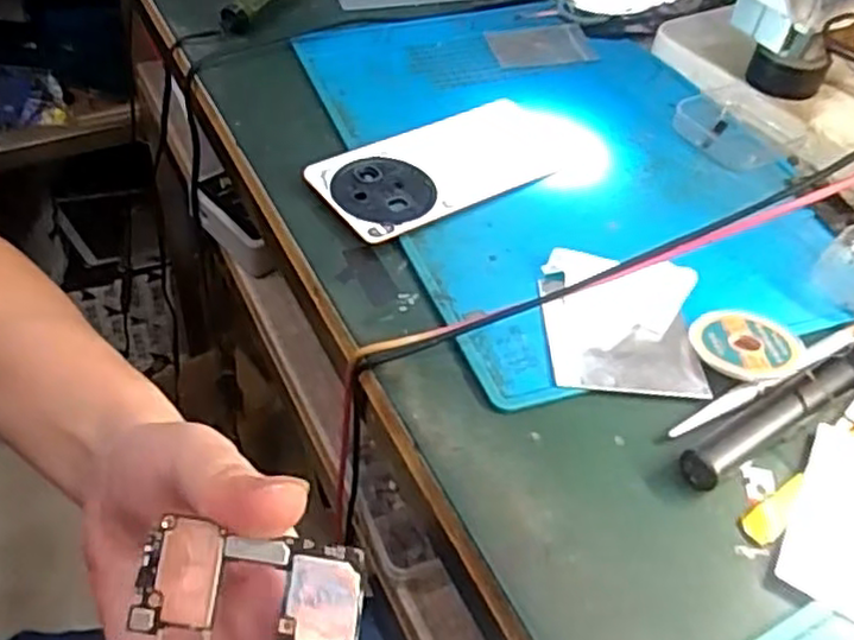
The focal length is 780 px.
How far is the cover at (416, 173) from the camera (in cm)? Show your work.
Edges: (332, 210), (551, 131)
True span ≈ 13.8 cm
Span in the image = sqrt((551 - 332)^2 + (210 - 131)^2) = 233 px
Depth = focal length * true span / span in the image = 780 * 13.8 / 233 = 46.2 cm
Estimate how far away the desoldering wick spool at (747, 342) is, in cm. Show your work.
Edges: (694, 320), (794, 369)
True span ≈ 5.1 cm
Span in the image = sqrt((794 - 694)^2 + (369 - 320)^2) = 111 px
Depth = focal length * true span / span in the image = 780 * 5.1 / 111 = 35.8 cm
